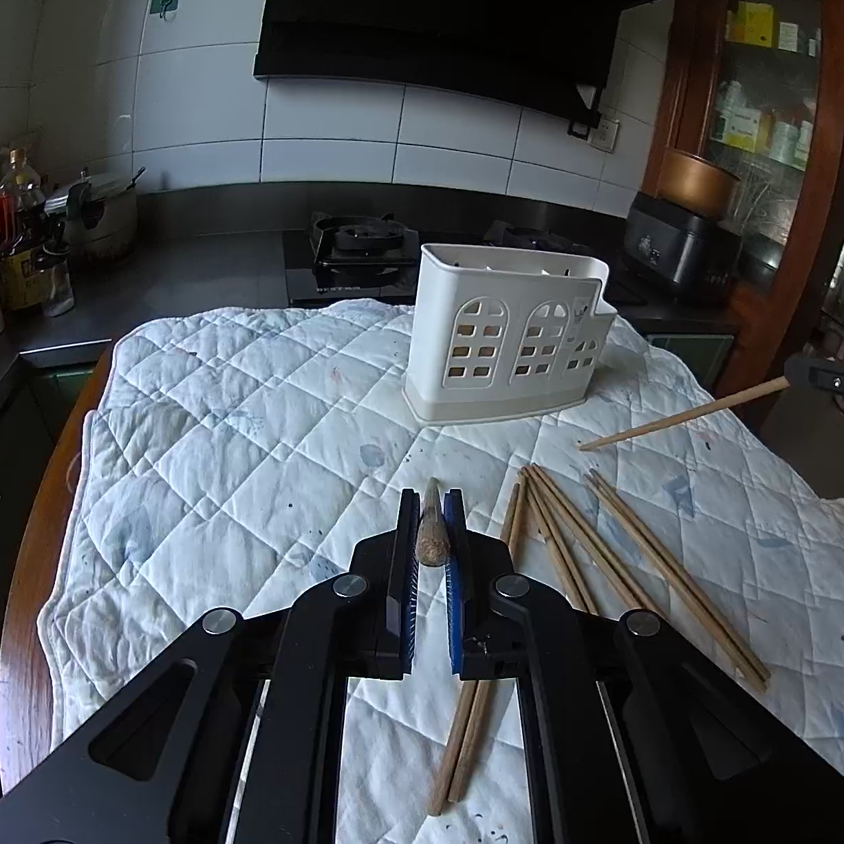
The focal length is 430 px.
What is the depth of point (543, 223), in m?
1.171
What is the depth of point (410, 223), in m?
1.046
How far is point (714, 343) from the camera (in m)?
0.943
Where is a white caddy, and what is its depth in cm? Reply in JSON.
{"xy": [507, 338], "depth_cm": 34.5}
